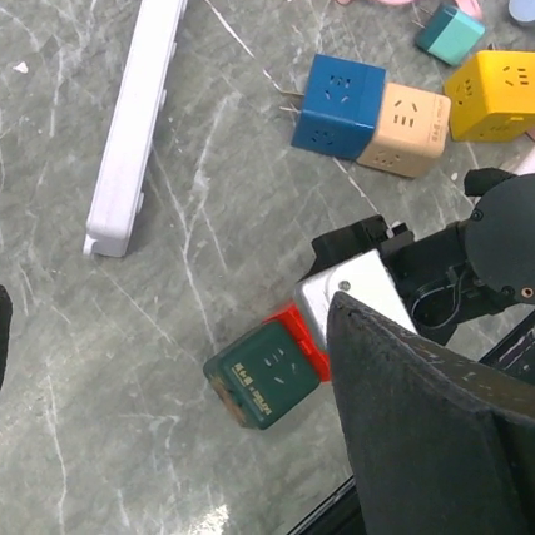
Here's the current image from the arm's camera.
### After rotating the frame by 180°, which direction from the beige cube at x=407, y=143, left or right, would you look to find the white power strip at x=142, y=95?
Right.

### Which side of the white power strip at x=142, y=95 needs a block so the beige cube at x=407, y=143 can't slide sideways into it, left or right, from the camera's view?
Right.

